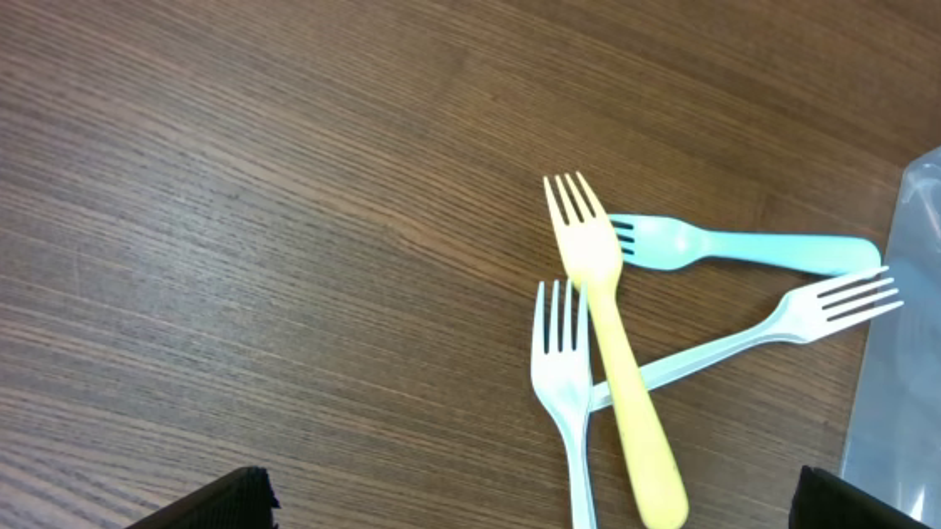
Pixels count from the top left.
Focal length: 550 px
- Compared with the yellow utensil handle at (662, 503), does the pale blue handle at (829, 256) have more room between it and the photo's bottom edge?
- Yes.
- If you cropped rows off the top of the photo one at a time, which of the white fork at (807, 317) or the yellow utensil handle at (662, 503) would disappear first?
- The white fork.
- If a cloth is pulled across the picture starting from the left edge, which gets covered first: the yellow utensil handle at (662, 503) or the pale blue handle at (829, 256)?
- The yellow utensil handle.
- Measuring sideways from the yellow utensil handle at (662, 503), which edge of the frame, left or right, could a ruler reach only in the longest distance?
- Left.
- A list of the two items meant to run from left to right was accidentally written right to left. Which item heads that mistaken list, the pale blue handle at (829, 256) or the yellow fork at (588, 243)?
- The pale blue handle.
